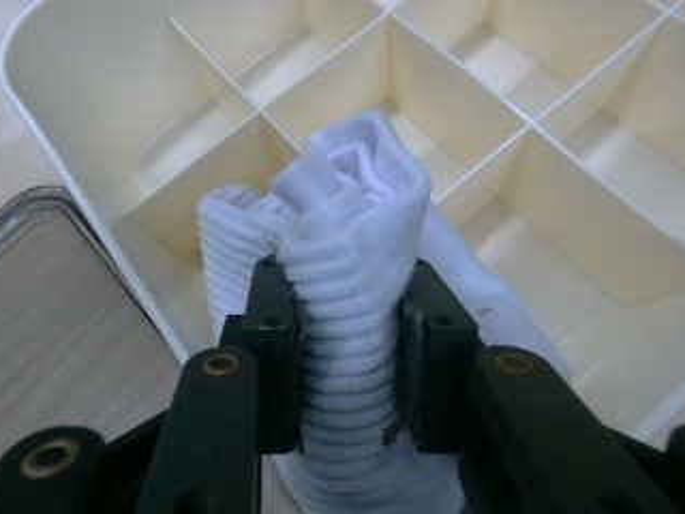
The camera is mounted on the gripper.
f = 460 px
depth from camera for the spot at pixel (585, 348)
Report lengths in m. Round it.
around 0.16 m
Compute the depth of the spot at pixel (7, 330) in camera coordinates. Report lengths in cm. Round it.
around 19 cm
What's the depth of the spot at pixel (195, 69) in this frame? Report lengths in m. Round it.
around 0.19 m
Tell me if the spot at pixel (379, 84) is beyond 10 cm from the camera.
yes
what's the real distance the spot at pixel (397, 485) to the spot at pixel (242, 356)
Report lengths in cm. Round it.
around 4 cm
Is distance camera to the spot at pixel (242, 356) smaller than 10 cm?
yes
